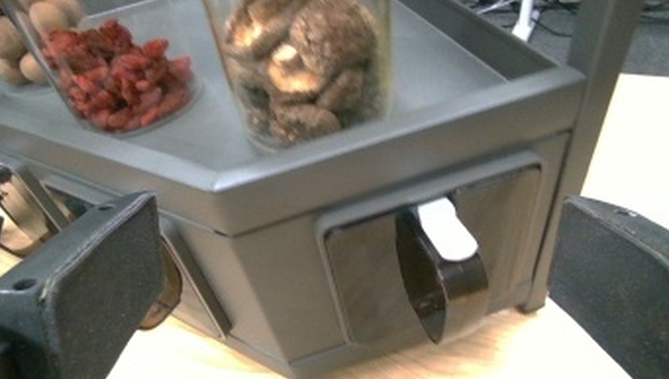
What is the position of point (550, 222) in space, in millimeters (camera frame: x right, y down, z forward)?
(92, 14, 185)

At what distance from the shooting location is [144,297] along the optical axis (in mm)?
83

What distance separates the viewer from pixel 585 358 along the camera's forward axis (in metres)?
0.221

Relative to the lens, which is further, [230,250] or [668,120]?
[668,120]

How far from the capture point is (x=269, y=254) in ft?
0.483

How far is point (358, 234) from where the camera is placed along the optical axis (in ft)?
0.480

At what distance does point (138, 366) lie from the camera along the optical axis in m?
0.253

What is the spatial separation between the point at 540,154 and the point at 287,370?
0.478 feet

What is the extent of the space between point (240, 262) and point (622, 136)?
314 millimetres

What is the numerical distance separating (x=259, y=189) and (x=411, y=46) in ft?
0.420

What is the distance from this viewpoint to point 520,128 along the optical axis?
145 millimetres

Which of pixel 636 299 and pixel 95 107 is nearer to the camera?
pixel 636 299

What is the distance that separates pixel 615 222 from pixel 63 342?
3.58 inches

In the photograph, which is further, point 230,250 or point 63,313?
point 230,250

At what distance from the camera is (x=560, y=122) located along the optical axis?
149mm

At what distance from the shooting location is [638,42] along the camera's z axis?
1.554m

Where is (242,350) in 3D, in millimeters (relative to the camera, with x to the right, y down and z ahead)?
(-48, 83, 219)

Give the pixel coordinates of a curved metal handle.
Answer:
(440, 277)
